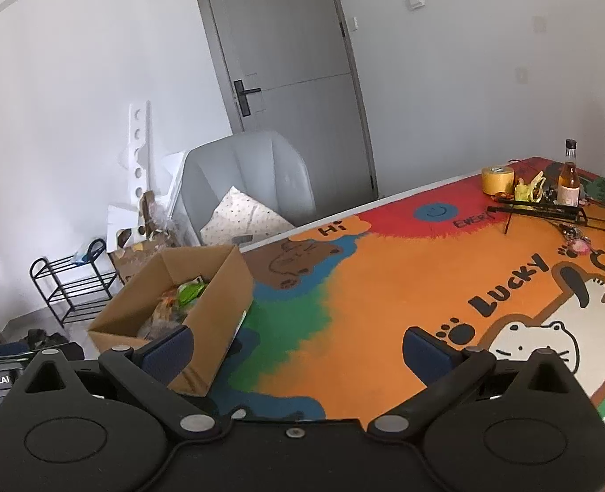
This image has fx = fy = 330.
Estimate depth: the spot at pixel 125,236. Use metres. around 1.799 metres
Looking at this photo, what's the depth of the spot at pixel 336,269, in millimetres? around 546 millimetres
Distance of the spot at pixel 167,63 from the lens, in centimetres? around 162.5 centimetres
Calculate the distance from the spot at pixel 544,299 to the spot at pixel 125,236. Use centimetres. around 200.6 centimetres
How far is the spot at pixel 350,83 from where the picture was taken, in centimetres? around 195.9 centimetres
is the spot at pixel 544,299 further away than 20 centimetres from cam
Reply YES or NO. YES
